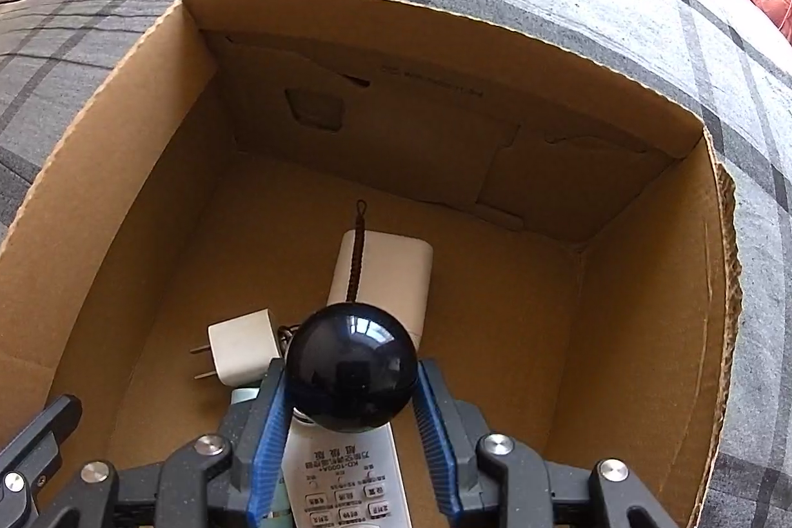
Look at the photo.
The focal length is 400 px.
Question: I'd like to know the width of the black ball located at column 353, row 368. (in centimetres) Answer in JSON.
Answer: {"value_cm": 3.6}

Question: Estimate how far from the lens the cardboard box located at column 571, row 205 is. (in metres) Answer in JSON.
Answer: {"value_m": 0.170}

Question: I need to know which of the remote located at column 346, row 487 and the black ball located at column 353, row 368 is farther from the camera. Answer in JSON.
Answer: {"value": "remote"}

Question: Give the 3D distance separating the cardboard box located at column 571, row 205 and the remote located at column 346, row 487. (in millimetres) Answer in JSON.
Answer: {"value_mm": 163}

